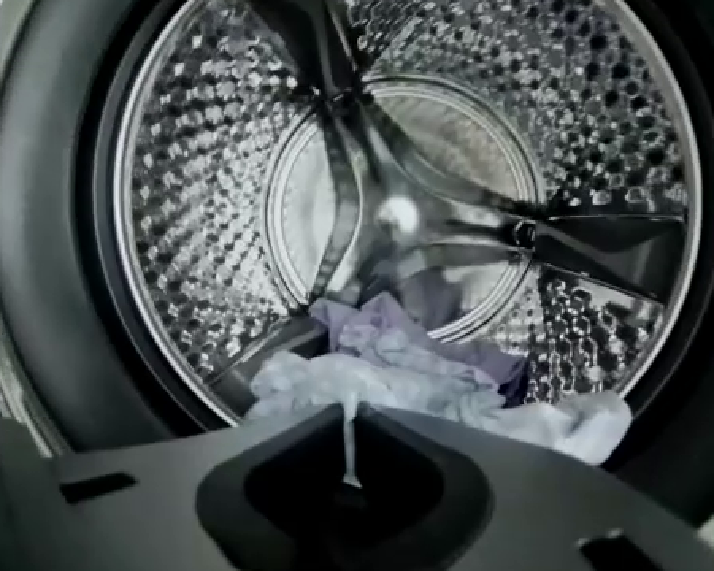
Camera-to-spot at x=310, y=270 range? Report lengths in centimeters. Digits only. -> 47.6
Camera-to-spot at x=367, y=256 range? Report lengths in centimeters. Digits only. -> 44.4
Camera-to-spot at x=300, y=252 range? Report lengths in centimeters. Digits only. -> 47.5
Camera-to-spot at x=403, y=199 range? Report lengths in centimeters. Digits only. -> 41.6
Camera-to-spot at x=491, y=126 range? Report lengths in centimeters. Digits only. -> 33.1
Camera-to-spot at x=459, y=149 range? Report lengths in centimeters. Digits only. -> 36.2
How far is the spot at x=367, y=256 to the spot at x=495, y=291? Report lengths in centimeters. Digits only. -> 23.6
